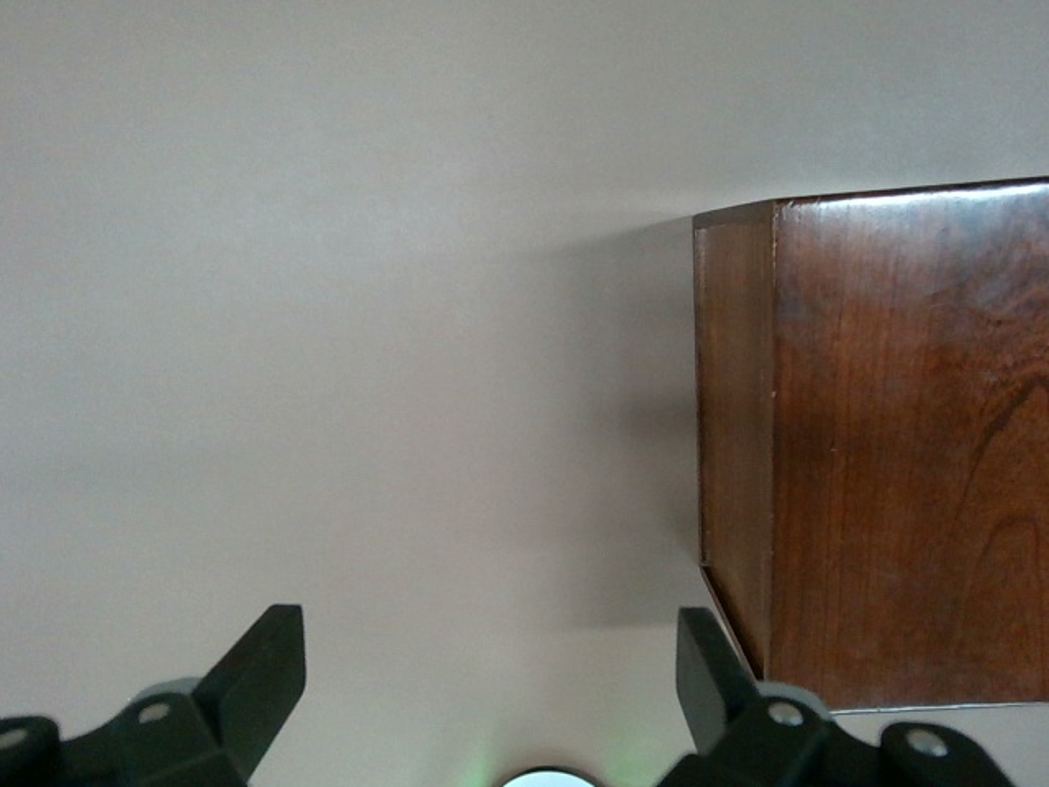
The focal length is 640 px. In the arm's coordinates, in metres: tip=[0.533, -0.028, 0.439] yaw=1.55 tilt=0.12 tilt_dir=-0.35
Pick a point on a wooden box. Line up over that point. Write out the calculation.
Wooden box: pixel (872, 327)
Going straight down, the gripper lands at: (536, 372)
Offset right in the picture ≈ 0.205 m
Offset up in the picture ≈ 0.057 m
Picture right, in the arm's axes = (cos(yaw), sin(yaw)) = (cos(1.55), sin(1.55)) = (0.021, 1.000)
Picture up, in the arm's axes = (-sin(yaw), cos(yaw)) = (-1.000, 0.021)
Move = offset right * picture right + offset up * picture up = 0.205 * (0.021, 1.000) + 0.057 * (-1.000, 0.021) = (-0.053, 0.206) m
Goal = tip + move = (0.533, -0.028) + (-0.053, 0.206) = (0.480, 0.178) m
Length of the move = sqrt((-0.053)^2 + 0.206^2) = 0.213 m
Lined up to begin with (within 0.02 m)? 0.213 >= 0.02, so no
